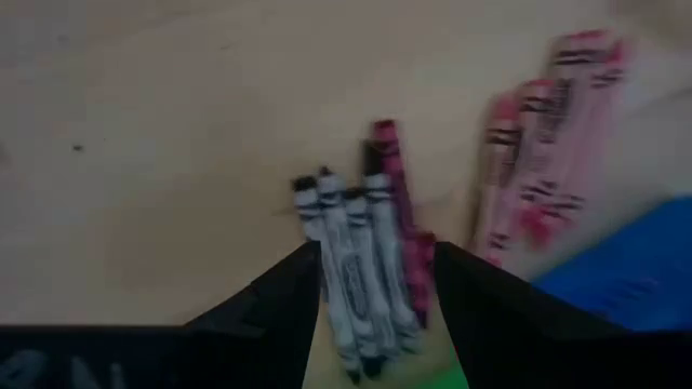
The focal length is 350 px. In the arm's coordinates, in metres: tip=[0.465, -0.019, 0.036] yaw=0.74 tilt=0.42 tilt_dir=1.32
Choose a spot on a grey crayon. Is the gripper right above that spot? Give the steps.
Grey crayon: at (354, 195)
Where the gripper would land: (348, 238)
Offset right in the picture ≈ 0.003 m
Offset up in the picture ≈ 0.016 m
Picture right, in the arm's axes = (cos(yaw), sin(yaw)) = (cos(0.74), sin(0.74)) = (0.738, 0.674)
Picture up, in the arm's axes = (-sin(yaw), cos(yaw)) = (-0.674, 0.738)
Move = offset right · picture right + offset up · picture up = 0.003 · (0.738, 0.674) + 0.016 · (-0.674, 0.738) = (-0.009, 0.014) m
Goal = tip + move = (0.465, -0.019) + (-0.009, 0.014) = (0.456, -0.005) m
Distance to move = √((-0.009)² + 0.014²) = 0.017 m
Lined up (within 0.02 m)? 0.017 < 0.02, so yes
